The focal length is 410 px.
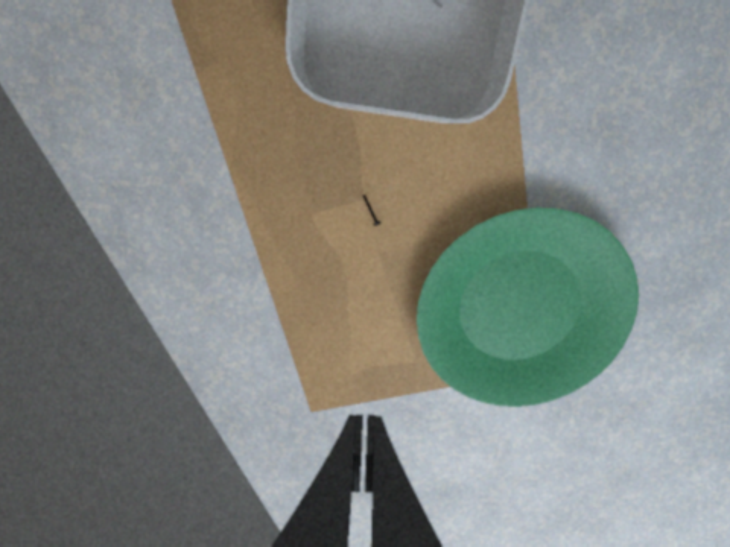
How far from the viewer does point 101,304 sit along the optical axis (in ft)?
4.39

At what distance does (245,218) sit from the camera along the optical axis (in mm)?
372

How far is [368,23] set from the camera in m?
0.31

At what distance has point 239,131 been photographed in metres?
0.35

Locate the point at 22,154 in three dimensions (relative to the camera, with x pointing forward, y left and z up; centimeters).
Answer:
(118.0, 96.5, 33.6)

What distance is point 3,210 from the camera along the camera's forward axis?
1239mm

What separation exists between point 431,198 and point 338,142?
0.09 meters

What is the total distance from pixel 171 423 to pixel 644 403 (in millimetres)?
1523

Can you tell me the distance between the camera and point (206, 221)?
0.38m

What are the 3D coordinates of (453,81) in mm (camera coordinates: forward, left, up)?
(324, -72, 155)

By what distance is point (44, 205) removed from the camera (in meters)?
1.23

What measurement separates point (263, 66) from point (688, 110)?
352 mm

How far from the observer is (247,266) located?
39.0 centimetres

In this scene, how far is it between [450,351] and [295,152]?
0.24 m
